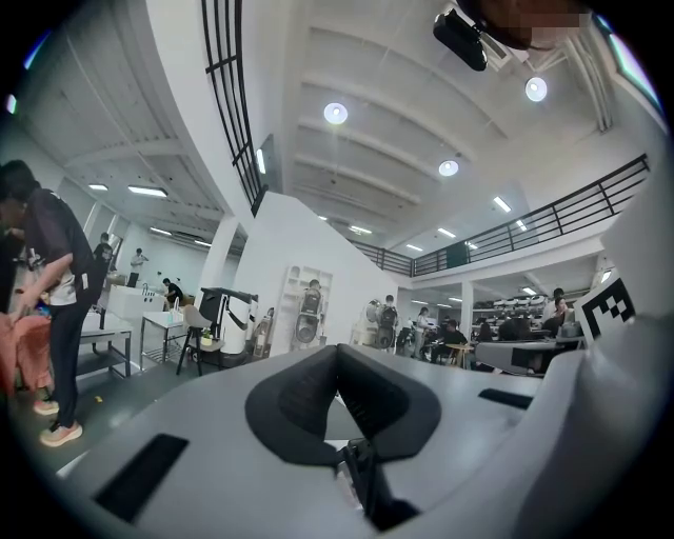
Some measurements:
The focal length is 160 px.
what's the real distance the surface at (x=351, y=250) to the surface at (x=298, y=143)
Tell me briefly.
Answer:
Straight line: 482 cm.
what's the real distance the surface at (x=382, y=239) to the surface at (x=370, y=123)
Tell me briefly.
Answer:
Straight line: 664 cm.
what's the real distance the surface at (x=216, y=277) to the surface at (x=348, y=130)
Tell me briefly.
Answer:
Straight line: 583 cm.
